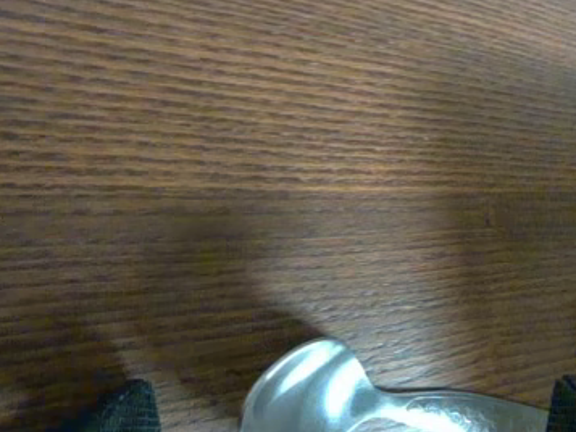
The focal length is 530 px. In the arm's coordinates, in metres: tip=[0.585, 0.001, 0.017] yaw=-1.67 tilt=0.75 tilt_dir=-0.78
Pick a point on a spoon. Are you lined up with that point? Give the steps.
Spoon: at (313, 395)
Where the gripper would land, going straight down: (301, 384)
Gap right in the image ≈ 0.002 m
Gap up in the image ≈ -0.003 m
Image right, in the arm's axes = (cos(yaw), sin(yaw)) = (cos(-1.67), sin(-1.67)) = (-0.099, -0.995)
Image up, in the arm's axes = (-sin(yaw), cos(yaw)) = (0.995, -0.099)
Move = gap right × image right + gap up × image up = 0.002 × (-0.099, -0.995) + (-0.003) × (0.995, -0.099) = (-0.003, -0.002) m
Goal = tip + move = (0.585, 0.001) + (-0.003, -0.002) = (0.582, -0.001) m
Length of the move = √((-0.003)² + (-0.002)²) = 0.004 m
Lined up (within 0.02 m)? 0.004 < 0.02, so yes
